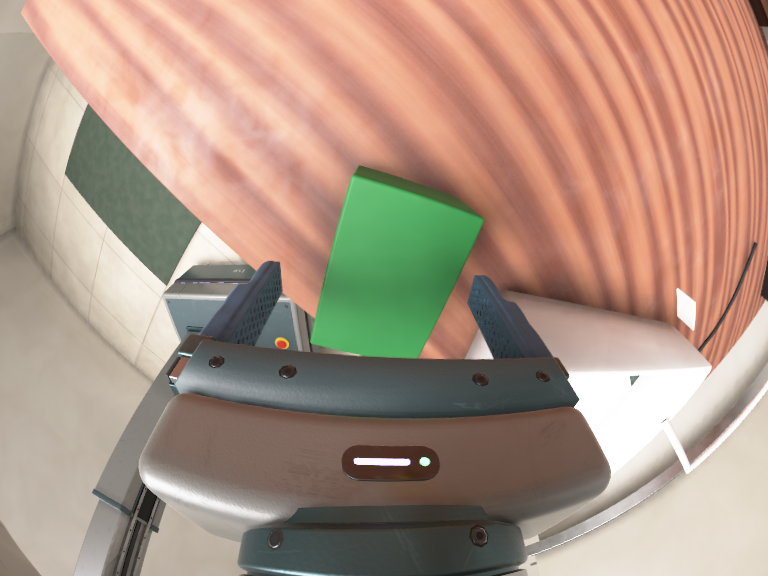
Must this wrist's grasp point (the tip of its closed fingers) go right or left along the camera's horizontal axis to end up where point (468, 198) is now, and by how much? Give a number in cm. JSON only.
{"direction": "right", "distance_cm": 6.9}

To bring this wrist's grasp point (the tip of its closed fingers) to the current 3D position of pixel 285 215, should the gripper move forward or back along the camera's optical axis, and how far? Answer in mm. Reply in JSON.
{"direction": "forward", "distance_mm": 48}

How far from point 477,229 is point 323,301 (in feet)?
0.343

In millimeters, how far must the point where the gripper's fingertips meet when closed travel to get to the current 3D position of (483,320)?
62

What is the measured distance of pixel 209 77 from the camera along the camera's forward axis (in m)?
0.151

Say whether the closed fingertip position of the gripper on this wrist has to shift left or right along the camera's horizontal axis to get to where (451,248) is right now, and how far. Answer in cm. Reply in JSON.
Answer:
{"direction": "right", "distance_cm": 4.4}

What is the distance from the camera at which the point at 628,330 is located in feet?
0.756

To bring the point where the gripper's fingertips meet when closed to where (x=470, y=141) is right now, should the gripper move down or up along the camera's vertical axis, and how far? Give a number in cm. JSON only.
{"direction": "up", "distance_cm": 10.5}

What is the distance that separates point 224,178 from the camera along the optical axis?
19.4cm

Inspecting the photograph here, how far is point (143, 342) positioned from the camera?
1226 mm

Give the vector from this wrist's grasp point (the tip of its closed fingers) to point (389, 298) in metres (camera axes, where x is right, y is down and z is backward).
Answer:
(0.007, 0.010, -0.018)

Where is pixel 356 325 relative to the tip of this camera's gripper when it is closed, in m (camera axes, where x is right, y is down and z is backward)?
(-0.015, 0.028, -0.028)

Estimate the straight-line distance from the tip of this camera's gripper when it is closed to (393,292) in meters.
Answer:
0.019

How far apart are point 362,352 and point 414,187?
118 millimetres

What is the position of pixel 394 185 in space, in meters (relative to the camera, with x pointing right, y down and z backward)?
(0.006, -0.056, -0.152)

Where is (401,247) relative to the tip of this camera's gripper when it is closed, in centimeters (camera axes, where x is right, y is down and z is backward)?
(1.4, -2.0, -0.1)

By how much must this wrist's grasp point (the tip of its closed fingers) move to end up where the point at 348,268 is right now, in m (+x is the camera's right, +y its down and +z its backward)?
(-0.017, -0.009, -0.007)

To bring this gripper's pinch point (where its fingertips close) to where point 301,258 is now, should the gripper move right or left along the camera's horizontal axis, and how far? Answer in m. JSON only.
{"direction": "left", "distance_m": 0.064}

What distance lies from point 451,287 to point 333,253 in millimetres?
76

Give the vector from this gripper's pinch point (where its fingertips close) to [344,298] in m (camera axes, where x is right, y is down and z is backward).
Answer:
(-0.021, 0.010, -0.017)
